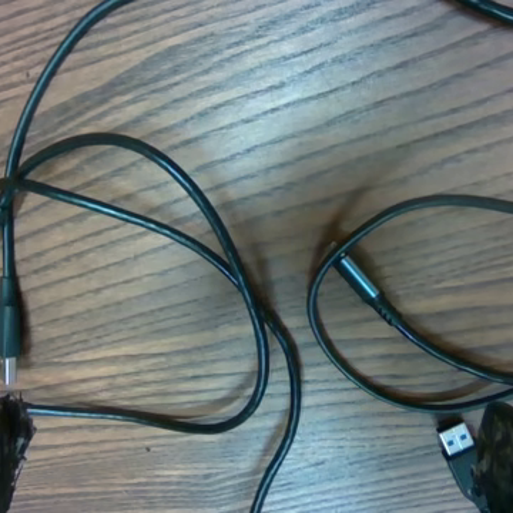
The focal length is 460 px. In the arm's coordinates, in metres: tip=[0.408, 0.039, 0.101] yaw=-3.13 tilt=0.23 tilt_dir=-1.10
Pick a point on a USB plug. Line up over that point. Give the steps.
USB plug: pixel (458, 436)
Going straight down, the gripper lands at: (282, 280)
Error right in the picture ≈ 0.077 m
Error up in the picture ≈ -0.064 m
Picture right, in the arm's axes = (cos(yaw), sin(yaw)) = (cos(-3.13), sin(-3.13)) = (-1.000, -0.012)
Picture up, in the arm's axes = (-sin(yaw), cos(yaw)) = (0.012, -1.000)
Move = error right · picture right + error up · picture up = 0.077 · (-1.000, -0.012) + (-0.064) · (0.012, -1.000) = (-0.078, 0.063) m
New position = tip + move = (0.408, 0.039) + (-0.078, 0.063) = (0.330, 0.102) m
Length of the move = √((-0.078)² + 0.063²) = 0.100 m
Lined up to begin with (within 0.02 m)? 0.100 ≥ 0.02, so no
